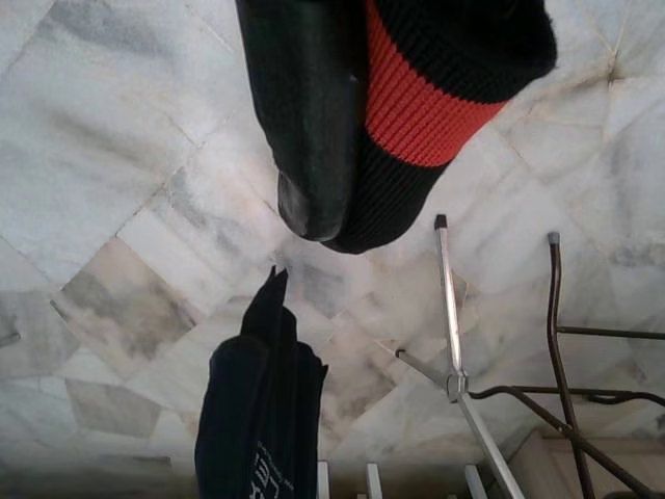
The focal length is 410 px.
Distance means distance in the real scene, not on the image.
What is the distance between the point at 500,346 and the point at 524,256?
319 millimetres

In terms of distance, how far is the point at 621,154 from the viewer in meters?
0.91

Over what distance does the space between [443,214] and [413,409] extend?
28.52 inches

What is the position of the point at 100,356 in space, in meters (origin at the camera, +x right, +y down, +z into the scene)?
(-0.634, 0.273, 1.131)

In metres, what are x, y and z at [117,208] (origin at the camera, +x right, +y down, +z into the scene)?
(-0.460, -0.102, 0.891)

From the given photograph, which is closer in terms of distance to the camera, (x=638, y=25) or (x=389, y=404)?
(x=638, y=25)

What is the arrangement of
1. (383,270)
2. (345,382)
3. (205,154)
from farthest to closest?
(345,382), (383,270), (205,154)

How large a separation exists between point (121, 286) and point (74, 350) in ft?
0.92

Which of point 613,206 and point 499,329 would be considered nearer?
point 613,206

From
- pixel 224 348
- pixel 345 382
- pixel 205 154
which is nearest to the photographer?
pixel 224 348

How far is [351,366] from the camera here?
1213 mm

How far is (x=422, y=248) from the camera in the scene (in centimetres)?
98.9

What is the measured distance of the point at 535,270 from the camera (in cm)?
104.9

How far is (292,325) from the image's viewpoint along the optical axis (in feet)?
2.67

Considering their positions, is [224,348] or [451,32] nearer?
[451,32]

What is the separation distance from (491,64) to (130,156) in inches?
35.25

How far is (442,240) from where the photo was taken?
0.92 m

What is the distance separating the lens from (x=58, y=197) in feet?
2.85

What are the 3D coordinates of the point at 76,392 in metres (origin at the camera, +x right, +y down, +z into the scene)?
(-0.750, 0.400, 1.212)

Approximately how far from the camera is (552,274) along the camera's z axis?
978 mm

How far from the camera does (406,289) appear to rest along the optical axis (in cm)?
105.6

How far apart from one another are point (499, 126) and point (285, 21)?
2.886ft

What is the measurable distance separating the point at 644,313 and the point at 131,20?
1426 mm
